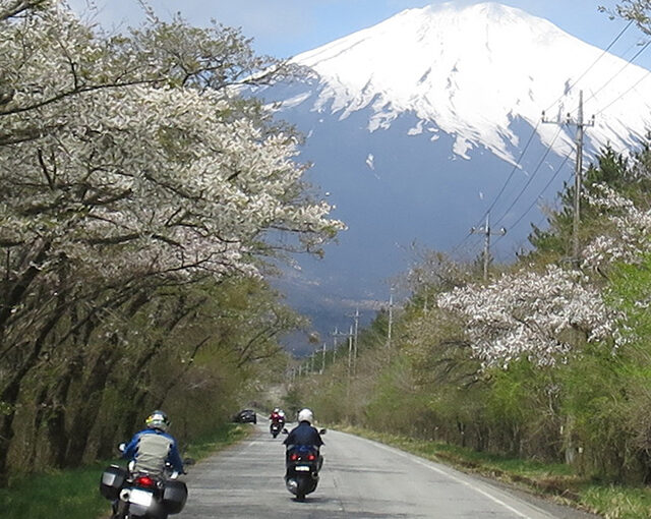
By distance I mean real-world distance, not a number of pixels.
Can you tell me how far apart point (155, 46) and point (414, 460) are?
25.3 metres

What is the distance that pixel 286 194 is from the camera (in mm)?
20234

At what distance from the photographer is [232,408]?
5734cm

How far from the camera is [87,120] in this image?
11719mm

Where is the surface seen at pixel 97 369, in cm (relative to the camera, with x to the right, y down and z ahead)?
(-531, 257, 2527)

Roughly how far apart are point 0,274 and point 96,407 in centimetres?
1051

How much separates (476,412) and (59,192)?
3789 centimetres

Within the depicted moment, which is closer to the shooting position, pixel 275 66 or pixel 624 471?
pixel 275 66

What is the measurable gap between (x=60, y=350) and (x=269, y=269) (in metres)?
6.32

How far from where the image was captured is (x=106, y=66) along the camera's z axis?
13258 mm

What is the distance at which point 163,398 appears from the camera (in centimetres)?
3450

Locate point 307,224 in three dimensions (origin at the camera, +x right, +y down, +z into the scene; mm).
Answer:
(-256, -506, 15648)

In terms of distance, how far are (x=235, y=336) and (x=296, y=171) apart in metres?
21.4

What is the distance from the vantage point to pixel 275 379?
67188 mm

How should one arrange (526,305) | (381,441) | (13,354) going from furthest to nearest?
(381,441) > (526,305) > (13,354)

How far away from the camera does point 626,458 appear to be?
28641mm

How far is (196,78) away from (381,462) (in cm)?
2003

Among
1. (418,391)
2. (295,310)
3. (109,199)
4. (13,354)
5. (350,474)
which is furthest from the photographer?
(418,391)

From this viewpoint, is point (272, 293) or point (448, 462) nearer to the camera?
point (272, 293)

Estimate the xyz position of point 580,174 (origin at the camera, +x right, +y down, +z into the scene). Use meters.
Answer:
(8.09, -2.70, 34.50)

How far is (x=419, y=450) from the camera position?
58.8 metres

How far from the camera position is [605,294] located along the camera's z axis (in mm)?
25672

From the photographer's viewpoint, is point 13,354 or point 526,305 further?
point 526,305
